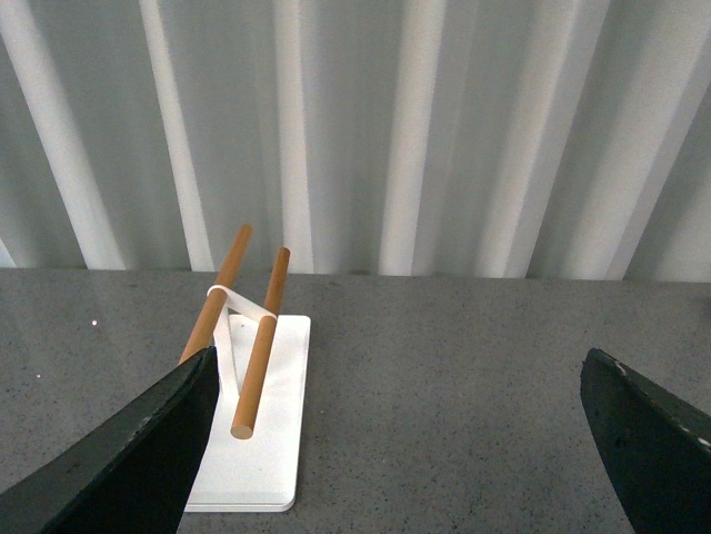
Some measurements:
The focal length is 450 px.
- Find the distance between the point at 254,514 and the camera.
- 360mm
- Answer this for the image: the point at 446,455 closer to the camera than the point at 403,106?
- yep
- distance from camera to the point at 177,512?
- 83mm
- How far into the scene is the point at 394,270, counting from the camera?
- 688mm
